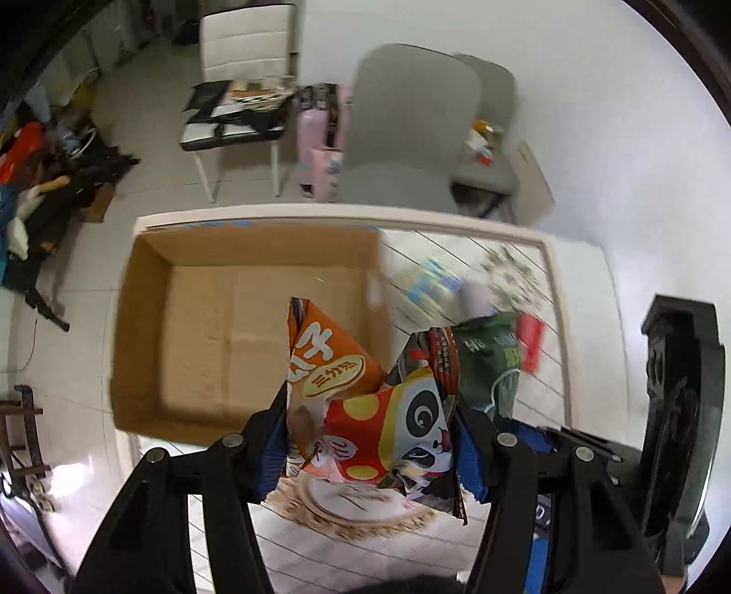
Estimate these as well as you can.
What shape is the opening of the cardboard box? Roughly rectangular
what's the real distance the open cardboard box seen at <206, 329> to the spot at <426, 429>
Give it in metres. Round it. 0.38 metres
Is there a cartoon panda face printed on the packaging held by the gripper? Yes, there is.
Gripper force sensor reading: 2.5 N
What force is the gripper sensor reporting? The gripper force sensor reports 2.5 N.
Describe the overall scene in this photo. A black two-fingered gripper holds colourful snack packaging above a table with a patterned light top. An open cardboard box and several small items rest on the table. Chairs stand behind it on a tiled floor, and assorted clutter lies off to the left.
